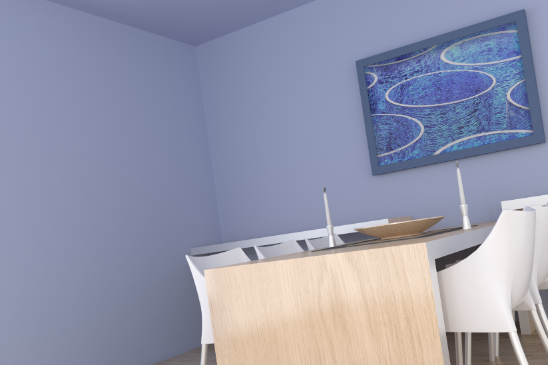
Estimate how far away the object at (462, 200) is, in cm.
294.1
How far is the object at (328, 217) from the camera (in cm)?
333.6
